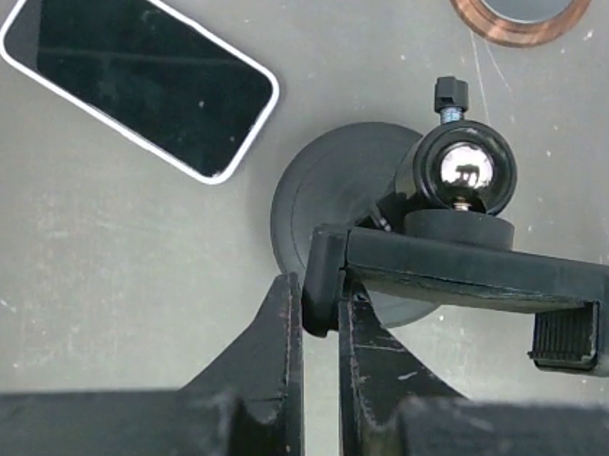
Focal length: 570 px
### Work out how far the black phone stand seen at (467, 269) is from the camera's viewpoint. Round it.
about 0.13 meters

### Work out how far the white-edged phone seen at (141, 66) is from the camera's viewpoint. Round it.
about 0.32 meters

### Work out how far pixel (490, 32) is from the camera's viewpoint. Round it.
about 0.33 meters

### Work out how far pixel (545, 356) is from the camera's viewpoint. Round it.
about 0.14 meters

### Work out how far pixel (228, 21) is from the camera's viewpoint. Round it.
about 0.34 meters

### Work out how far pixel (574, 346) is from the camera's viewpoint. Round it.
about 0.14 meters

